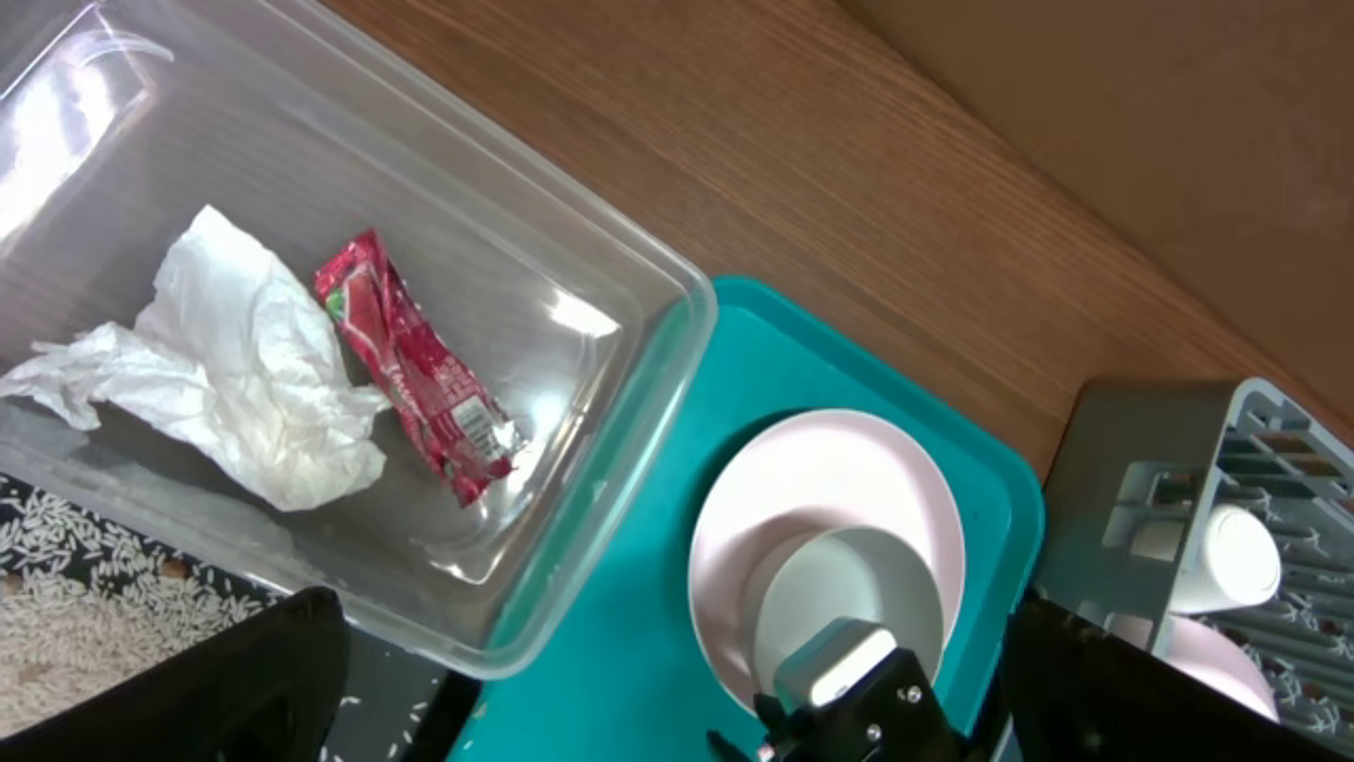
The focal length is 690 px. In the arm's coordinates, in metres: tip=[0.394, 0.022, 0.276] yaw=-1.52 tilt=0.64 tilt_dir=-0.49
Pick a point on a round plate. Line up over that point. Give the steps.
Round plate: pixel (830, 473)
Where the gripper would land: (484, 489)
Error right in the image ≈ 0.204 m
Error up in the image ≈ 0.007 m
Image right, in the arm's axes = (cos(yaw), sin(yaw)) = (cos(-1.52), sin(-1.52)) = (0.051, -0.999)
Image up, in the arm's axes = (-sin(yaw), cos(yaw)) = (0.999, 0.051)
Move = error right * image right + error up * image up = 0.204 * (0.051, -0.999) + 0.007 * (0.999, 0.051) = (0.017, -0.203) m
New position = tip + move = (0.394, 0.022) + (0.017, -0.203) = (0.411, -0.181) m
Length of the move = sqrt(0.017^2 + (-0.203)^2) = 0.204 m
Lined up before the move (within 0.02 m)? 0.204 >= 0.02, so no
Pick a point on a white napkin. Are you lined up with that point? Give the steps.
White napkin: pixel (223, 369)
Where the gripper would land: (484, 489)
Error right in the image ≈ -0.110 m
Error up in the image ≈ 0.054 m
Image right, in the arm's axes = (cos(yaw), sin(yaw)) = (cos(-1.52), sin(-1.52)) = (0.051, -0.999)
Image up, in the arm's axes = (-sin(yaw), cos(yaw)) = (0.999, 0.051)
Move = error right * image right + error up * image up = -0.110 * (0.051, -0.999) + 0.054 * (0.999, 0.051) = (0.048, 0.113) m
New position = tip + move = (0.394, 0.022) + (0.048, 0.113) = (0.442, 0.135) m
Length of the move = sqrt(0.048^2 + 0.113^2) = 0.123 m
Lined up (within 0.02 m)? 0.123 >= 0.02, so no
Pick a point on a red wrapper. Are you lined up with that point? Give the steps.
Red wrapper: pixel (458, 424)
Where the gripper would land: (484, 489)
Error right in the image ≈ -0.015 m
Error up in the image ≈ 0.033 m
Image right, in the arm's axes = (cos(yaw), sin(yaw)) = (cos(-1.52), sin(-1.52)) = (0.051, -0.999)
Image up, in the arm's axes = (-sin(yaw), cos(yaw)) = (0.999, 0.051)
Move = error right * image right + error up * image up = -0.015 * (0.051, -0.999) + 0.033 * (0.999, 0.051) = (0.032, 0.017) m
New position = tip + move = (0.394, 0.022) + (0.032, 0.017) = (0.426, 0.039) m
Length of the move = sqrt(0.032^2 + 0.017^2) = 0.036 m
Lined up (within 0.02 m)? 0.036 >= 0.02, so no
